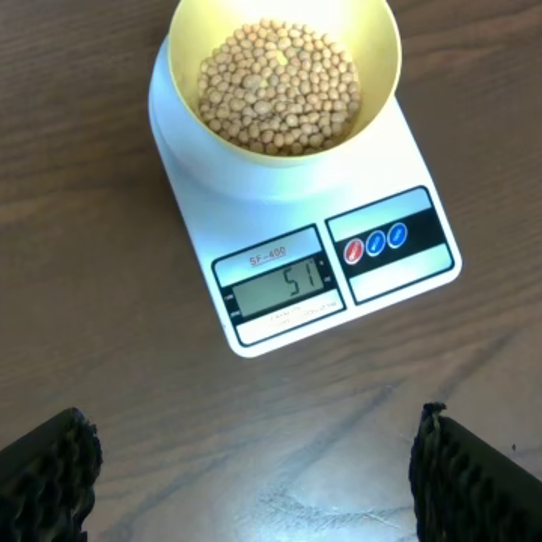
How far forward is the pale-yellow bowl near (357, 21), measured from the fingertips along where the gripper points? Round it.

approx. 9 inches

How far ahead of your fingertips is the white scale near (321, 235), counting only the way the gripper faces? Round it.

approx. 8 inches

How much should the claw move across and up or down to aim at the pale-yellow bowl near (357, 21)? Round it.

right: 2 inches; up: 3 inches

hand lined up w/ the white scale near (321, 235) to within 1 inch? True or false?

false

